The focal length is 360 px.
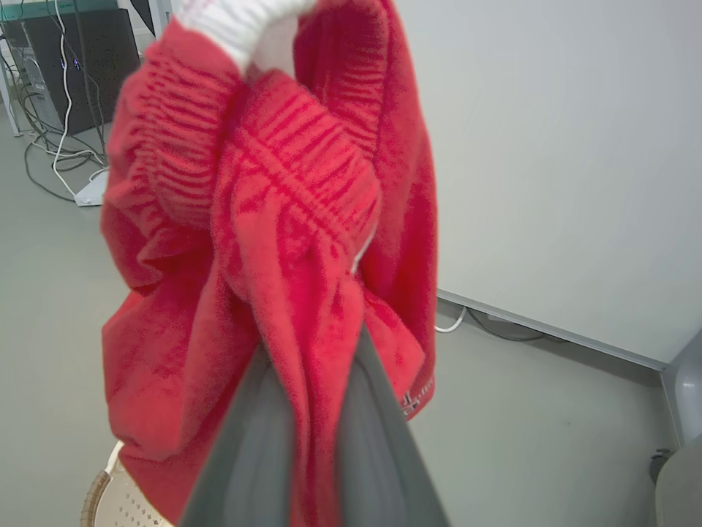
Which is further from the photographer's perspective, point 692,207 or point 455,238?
point 455,238

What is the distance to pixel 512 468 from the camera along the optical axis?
52.5 cm

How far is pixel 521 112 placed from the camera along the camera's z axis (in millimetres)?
481

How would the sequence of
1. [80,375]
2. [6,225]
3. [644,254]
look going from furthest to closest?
[6,225] → [80,375] → [644,254]

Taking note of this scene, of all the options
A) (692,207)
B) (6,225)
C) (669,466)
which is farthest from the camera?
(6,225)

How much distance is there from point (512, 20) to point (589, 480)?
0.617 metres

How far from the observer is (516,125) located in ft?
1.615

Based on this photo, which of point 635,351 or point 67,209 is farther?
point 67,209

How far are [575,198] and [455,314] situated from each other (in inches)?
12.75

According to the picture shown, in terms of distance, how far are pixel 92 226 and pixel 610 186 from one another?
44.40 inches

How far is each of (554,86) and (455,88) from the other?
0.119 metres

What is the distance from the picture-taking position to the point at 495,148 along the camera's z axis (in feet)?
1.702

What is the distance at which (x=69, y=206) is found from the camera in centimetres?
98.8

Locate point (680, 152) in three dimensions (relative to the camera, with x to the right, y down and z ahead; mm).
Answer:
(387, -131, 437)

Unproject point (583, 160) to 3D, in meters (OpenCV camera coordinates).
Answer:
(0.300, -0.134, 0.483)

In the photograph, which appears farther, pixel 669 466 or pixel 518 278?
pixel 518 278

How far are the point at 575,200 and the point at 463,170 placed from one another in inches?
6.12

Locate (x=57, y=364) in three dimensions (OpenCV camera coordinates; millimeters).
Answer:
(-525, 181, 586)

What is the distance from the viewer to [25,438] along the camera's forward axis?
483mm

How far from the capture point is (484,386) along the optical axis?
63.0 centimetres

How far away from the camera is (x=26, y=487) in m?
0.436

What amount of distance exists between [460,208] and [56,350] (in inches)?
30.06

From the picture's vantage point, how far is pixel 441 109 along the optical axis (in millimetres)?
518
